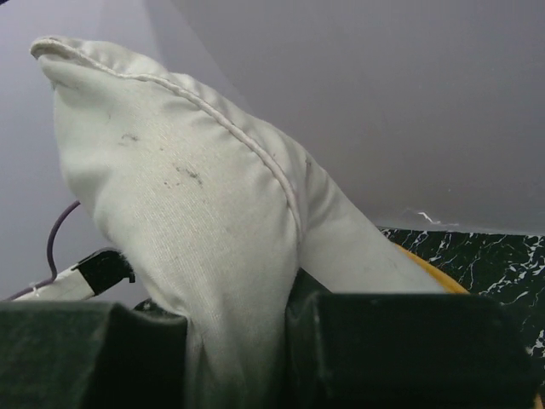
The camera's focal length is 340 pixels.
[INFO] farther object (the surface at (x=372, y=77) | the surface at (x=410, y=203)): the surface at (x=410, y=203)
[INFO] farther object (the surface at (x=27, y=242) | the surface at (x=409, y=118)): the surface at (x=27, y=242)
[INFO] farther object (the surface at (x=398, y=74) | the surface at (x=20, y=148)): the surface at (x=20, y=148)
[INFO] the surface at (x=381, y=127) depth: 66.1 cm
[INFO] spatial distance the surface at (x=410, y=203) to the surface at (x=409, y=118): 21.7 cm
